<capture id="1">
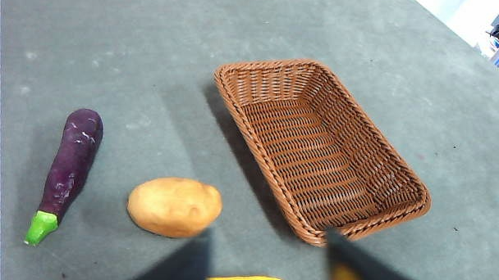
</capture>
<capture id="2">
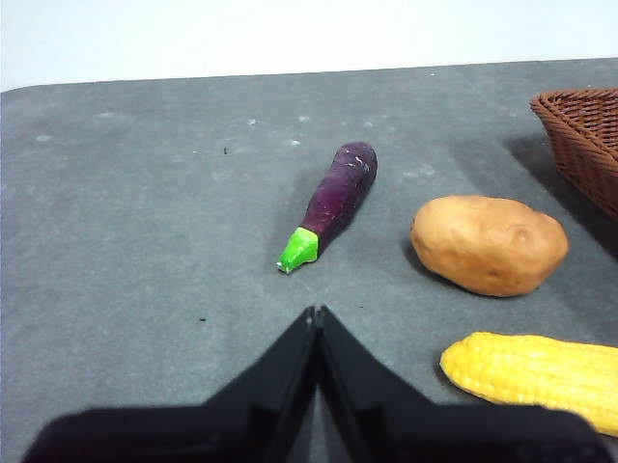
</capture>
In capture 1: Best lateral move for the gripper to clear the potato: right.
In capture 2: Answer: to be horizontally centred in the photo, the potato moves left.
